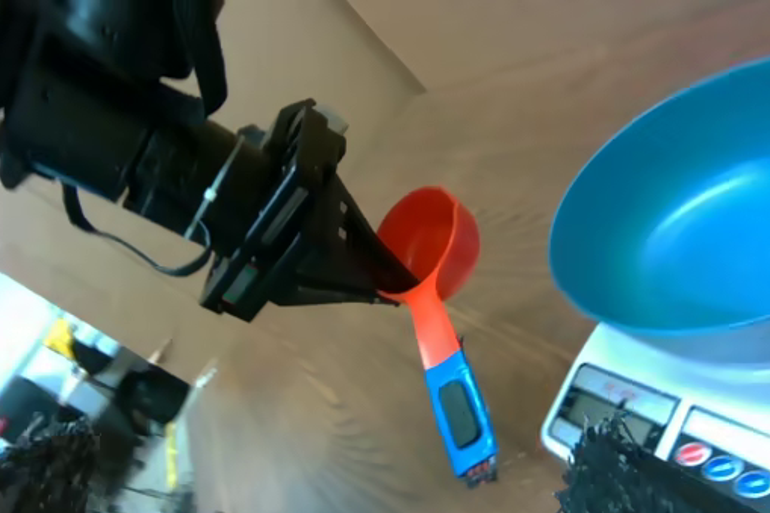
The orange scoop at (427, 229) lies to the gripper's right.
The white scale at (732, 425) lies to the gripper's right.
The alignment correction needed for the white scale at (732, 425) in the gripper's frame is 0.202 m to the right and 0.105 m down.
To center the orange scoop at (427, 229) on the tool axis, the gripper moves 0.049 m to the right and 0.022 m down.
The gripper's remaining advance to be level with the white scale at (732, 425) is 0.123 m.
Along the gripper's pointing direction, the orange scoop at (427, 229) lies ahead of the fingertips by 0.188 m.
